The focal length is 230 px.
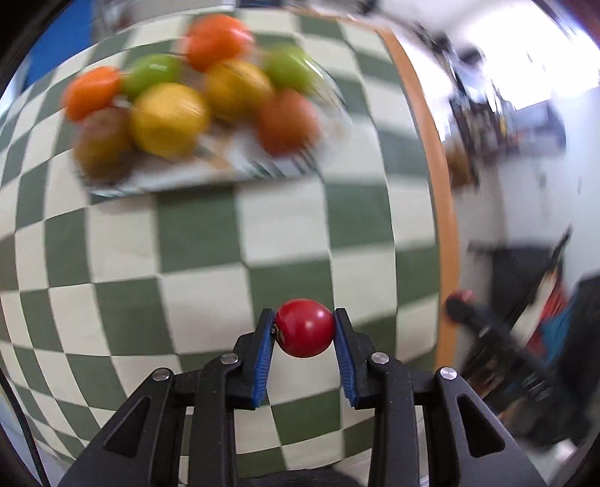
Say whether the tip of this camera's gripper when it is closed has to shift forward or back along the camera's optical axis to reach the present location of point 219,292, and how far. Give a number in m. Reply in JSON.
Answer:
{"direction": "forward", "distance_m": 0.066}

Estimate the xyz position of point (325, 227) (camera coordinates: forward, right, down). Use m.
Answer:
(0.229, 0.023, -0.027)

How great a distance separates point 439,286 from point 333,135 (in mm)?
257

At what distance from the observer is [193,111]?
4.96 inches

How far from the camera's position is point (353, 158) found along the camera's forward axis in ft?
0.777

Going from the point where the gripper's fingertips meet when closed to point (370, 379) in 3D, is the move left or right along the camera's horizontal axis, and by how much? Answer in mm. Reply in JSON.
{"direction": "right", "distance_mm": 24}

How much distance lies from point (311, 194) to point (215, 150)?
10.2 centimetres

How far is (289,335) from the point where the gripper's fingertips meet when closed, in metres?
0.022

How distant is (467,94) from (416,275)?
2430 mm

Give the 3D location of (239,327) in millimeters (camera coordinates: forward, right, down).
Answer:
(204, -59, 69)

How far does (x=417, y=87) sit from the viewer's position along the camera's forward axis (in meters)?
0.274

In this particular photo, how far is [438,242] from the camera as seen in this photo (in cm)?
29.2

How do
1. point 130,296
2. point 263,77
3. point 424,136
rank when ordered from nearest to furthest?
point 263,77 < point 130,296 < point 424,136

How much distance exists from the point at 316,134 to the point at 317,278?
0.135 meters

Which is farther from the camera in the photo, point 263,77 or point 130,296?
point 130,296

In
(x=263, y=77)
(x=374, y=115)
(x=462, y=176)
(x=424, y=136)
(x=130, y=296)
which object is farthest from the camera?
(x=462, y=176)

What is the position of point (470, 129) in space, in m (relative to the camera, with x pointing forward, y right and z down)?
(1.451, 1.545, -1.146)

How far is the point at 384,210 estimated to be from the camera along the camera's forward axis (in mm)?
254

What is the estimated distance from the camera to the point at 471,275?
1506mm

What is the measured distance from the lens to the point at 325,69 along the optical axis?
22.0cm

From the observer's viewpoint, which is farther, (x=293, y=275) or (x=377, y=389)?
(x=293, y=275)

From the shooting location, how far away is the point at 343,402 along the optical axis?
0.822 ft

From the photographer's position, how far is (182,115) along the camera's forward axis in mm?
121

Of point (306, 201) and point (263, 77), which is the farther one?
point (306, 201)

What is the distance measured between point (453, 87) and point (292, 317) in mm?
2568

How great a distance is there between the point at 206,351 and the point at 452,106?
2.336 m

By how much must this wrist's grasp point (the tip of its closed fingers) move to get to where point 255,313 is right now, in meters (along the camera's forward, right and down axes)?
(0.078, -0.044, 0.021)
